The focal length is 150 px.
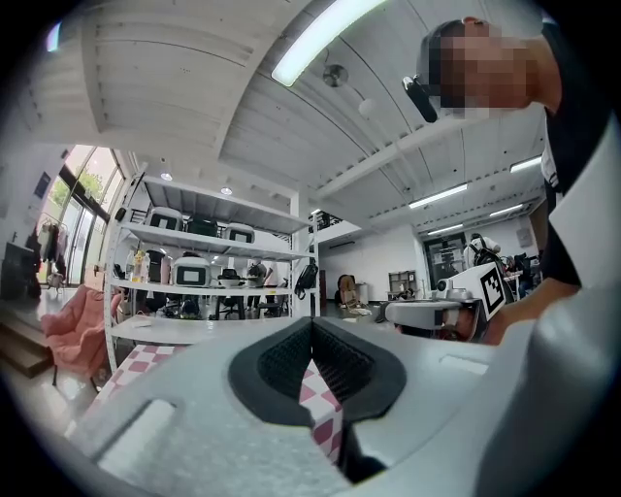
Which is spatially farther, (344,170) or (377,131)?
(344,170)

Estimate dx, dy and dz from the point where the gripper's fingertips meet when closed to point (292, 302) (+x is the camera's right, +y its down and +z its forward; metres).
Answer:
(-0.261, 0.792, 1.999)

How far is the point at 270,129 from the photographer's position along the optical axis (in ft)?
5.21

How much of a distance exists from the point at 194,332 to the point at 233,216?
51.53 inches

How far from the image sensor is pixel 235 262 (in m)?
6.88

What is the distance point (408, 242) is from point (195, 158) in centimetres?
562.0

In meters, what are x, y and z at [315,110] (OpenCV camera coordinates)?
(0.075, -1.596, 1.357)

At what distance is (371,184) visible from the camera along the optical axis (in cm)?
273.7

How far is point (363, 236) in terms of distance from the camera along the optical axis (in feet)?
17.55

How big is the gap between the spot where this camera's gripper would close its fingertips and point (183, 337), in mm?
1383

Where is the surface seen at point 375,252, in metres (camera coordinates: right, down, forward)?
(2.374, 0.245, 4.972)

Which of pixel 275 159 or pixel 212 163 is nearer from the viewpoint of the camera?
pixel 212 163

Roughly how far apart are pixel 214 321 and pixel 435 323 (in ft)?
6.23

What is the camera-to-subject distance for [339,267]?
232.98 inches

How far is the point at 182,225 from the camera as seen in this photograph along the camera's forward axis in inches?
45.99

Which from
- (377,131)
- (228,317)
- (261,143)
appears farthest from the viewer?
(228,317)

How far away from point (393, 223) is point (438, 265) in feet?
9.65

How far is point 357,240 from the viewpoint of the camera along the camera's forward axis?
554.6 cm

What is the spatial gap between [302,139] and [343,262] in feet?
15.74

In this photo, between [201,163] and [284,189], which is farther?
[284,189]

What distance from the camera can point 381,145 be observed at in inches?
71.05

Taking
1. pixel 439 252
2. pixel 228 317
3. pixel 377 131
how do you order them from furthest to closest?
1. pixel 439 252
2. pixel 228 317
3. pixel 377 131

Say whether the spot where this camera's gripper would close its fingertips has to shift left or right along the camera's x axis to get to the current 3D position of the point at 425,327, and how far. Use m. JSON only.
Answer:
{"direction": "right", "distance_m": 0.141}

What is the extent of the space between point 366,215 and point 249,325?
13.020 ft

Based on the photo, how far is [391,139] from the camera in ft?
4.90

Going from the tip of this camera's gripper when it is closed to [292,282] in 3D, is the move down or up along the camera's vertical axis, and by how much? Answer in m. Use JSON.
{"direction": "down", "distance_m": 0.517}

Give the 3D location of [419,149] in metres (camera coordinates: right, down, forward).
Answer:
(1.735, -1.531, 1.737)
